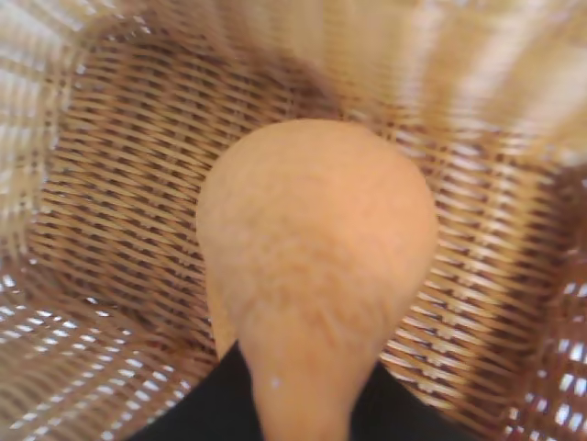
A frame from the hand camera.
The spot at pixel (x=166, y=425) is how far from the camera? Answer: 2.7 in
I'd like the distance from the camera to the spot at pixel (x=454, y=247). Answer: 6.8 in
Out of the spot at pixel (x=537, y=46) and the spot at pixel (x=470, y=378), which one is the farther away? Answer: The spot at pixel (x=470, y=378)
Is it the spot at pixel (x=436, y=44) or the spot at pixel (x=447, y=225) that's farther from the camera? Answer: The spot at pixel (x=447, y=225)
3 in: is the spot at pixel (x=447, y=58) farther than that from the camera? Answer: Yes
